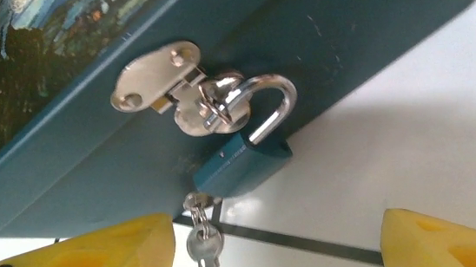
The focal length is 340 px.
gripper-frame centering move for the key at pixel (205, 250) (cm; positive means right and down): -2.6, 3.3
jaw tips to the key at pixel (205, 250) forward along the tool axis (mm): 20
